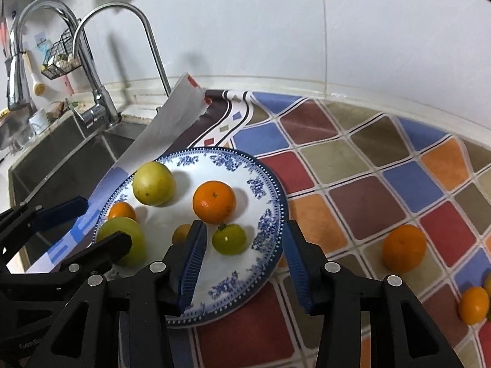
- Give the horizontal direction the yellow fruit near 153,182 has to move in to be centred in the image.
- right
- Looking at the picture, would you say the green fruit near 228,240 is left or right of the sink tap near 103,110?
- right
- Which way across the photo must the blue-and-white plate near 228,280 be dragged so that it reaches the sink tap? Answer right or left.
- left
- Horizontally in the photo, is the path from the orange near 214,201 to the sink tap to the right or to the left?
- left
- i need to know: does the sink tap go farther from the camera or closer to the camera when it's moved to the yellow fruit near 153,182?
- closer
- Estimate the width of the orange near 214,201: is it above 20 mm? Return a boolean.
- true
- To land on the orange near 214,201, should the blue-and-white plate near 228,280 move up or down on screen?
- up
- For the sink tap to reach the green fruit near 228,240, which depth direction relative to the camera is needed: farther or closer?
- closer
